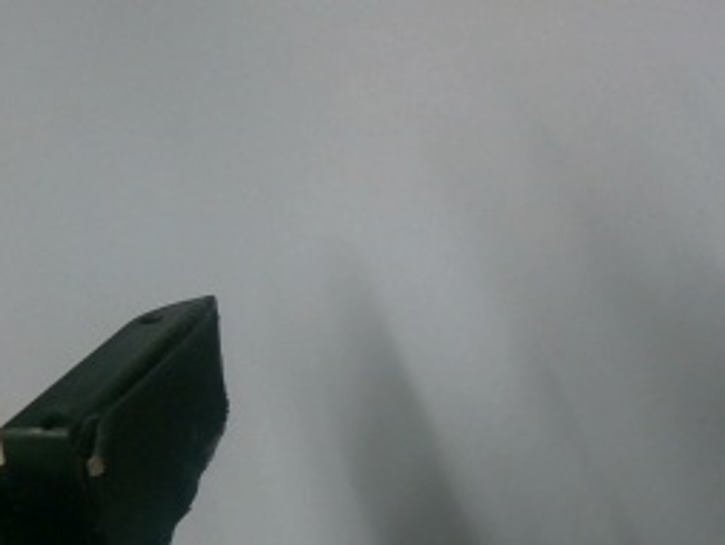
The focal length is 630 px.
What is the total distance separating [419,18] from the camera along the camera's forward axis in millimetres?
197

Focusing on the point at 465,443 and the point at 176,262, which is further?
the point at 176,262

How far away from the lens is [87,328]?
6.82 inches

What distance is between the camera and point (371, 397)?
149 mm

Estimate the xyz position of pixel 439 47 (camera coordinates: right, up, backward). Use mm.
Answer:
(24, 68, -190)

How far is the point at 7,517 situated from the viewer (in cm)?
6.8

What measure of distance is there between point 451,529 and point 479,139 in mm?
103

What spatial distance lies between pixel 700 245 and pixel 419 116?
3.30 inches

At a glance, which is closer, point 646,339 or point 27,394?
point 646,339

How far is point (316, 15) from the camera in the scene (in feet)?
0.67

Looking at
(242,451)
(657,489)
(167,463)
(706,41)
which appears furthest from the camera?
(706,41)

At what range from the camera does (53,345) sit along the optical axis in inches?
6.82

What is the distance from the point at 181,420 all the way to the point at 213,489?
74 millimetres

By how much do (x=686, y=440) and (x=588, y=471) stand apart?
0.02 meters

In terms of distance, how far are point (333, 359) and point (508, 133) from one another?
0.260 ft

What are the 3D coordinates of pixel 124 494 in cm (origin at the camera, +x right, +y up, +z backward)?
(-2.6, -2.5, -7.0)

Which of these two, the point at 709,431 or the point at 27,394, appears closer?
the point at 709,431

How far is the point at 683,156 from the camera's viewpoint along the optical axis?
15.9 centimetres

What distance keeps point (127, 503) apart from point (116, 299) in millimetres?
114

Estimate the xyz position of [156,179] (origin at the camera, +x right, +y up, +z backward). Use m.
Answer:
(-0.060, 0.027, -0.190)

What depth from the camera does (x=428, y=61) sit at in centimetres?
18.9

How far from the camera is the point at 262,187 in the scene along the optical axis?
18.1 cm

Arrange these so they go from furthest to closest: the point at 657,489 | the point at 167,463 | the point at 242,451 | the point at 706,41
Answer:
the point at 706,41
the point at 242,451
the point at 657,489
the point at 167,463
